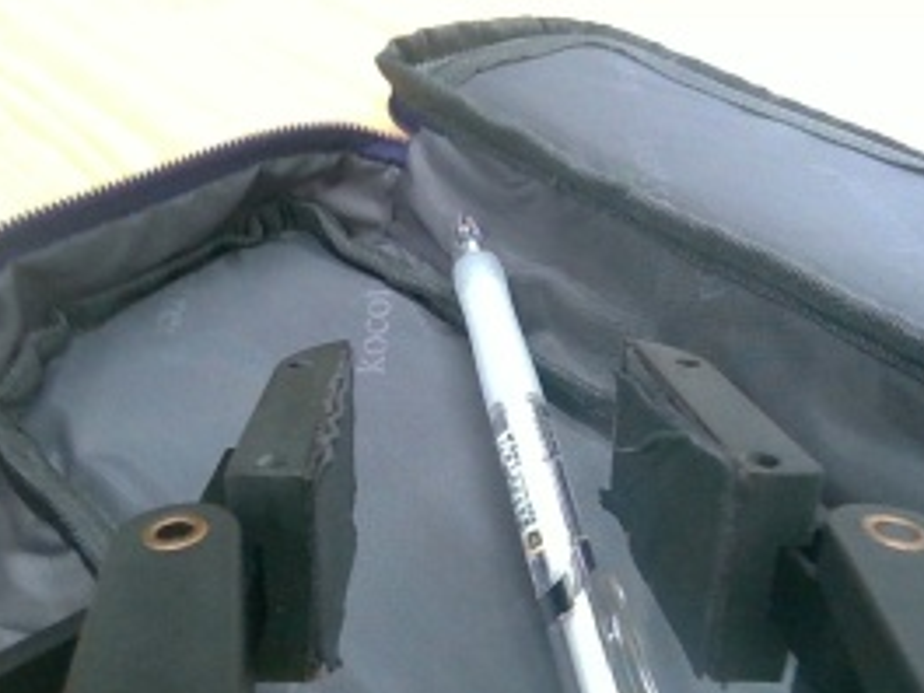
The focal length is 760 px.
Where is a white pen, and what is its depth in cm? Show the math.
Pixel: (544, 509)
Endpoints: (511, 509), (568, 492)
Apparent size = sqrt((568 - 511)**2 + (509 - 492)**2) = 59 px
Physical size ~ 1.1 cm
Depth = focal length * physical size / apparent size = 760 * 1.1 / 59 = 14.2 cm
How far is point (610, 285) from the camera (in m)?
0.167
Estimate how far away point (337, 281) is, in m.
0.189
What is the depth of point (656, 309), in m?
0.162
